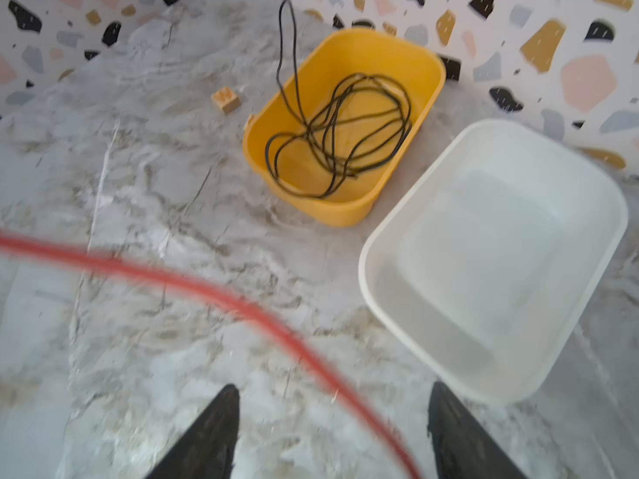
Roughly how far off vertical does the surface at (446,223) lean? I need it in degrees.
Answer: 88°
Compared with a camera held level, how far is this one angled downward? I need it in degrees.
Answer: 66°
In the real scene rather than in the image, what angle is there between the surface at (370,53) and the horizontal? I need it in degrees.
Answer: 86°
